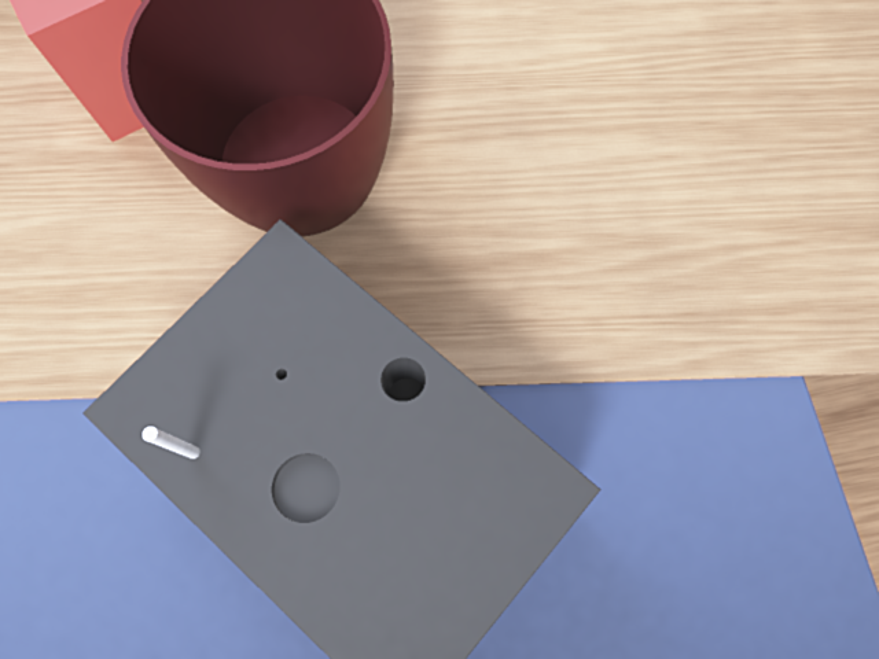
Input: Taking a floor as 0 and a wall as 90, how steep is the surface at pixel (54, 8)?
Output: Approx. 0°.
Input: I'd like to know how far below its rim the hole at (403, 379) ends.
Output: Approx. 3 centimeters.
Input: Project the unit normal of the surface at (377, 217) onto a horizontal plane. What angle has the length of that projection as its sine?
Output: Approx. 0°.
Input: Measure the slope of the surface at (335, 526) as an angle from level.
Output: Approx. 0°.
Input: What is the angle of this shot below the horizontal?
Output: Approx. 73°.
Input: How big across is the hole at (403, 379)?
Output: Approx. 2 centimeters.
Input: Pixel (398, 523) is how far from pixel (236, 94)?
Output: Approx. 24 centimeters.
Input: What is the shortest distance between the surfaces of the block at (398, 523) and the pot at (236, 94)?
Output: Approx. 1 centimeter.
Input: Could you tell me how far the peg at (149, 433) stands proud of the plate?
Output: Approx. 4 centimeters.
